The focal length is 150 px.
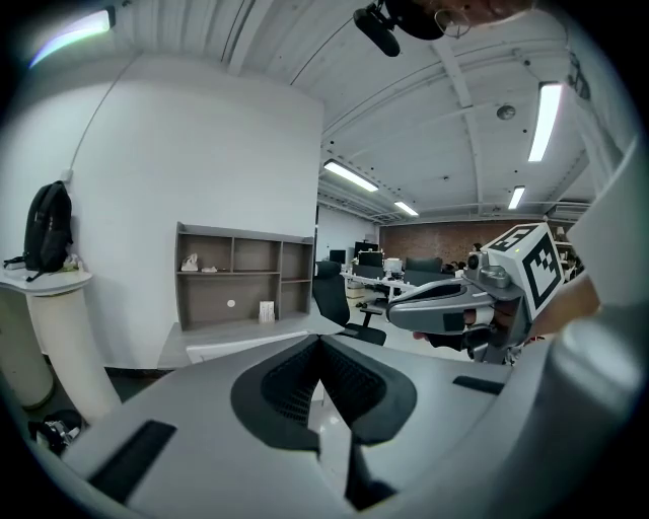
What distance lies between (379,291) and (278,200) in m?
4.328

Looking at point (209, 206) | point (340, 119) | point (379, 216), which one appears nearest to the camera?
point (209, 206)

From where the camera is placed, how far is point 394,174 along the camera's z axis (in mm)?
2818

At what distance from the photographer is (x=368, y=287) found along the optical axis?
16.476 ft

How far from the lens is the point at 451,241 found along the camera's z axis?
4109mm

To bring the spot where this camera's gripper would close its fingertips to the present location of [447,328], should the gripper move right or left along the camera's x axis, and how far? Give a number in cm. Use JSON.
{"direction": "right", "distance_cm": 10.9}

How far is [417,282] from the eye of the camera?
2.295 metres

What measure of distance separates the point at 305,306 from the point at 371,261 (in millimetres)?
2330

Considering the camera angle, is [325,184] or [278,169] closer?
[278,169]

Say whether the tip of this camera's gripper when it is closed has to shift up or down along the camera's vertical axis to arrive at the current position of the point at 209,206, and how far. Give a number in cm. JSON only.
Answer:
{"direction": "up", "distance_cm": 39.1}

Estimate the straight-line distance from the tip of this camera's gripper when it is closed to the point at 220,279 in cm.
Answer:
102.4

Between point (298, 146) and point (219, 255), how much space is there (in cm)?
111.5

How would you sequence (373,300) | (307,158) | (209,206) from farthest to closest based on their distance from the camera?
(373,300) → (307,158) → (209,206)

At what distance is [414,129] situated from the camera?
1489 mm

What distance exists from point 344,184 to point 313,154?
2451 mm

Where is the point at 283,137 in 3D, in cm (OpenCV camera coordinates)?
(-32.4, -103.3, 105.7)

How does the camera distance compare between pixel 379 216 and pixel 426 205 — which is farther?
pixel 379 216

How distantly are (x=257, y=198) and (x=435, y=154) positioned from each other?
283.3 centimetres

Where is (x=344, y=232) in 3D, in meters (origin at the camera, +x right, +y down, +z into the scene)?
(0.768, -0.942, 5.167)

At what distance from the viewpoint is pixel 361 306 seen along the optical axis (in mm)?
3577

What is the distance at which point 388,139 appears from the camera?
1794 mm

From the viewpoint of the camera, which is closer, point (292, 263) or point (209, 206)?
point (209, 206)

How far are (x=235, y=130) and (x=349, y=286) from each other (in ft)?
11.698

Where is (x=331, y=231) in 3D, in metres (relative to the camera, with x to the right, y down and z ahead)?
(0.294, -0.917, 4.867)

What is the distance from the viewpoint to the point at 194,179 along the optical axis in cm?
71.9

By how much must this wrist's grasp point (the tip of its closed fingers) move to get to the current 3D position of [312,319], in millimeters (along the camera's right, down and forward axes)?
(-76, 394, 977)

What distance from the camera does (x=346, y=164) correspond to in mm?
2606
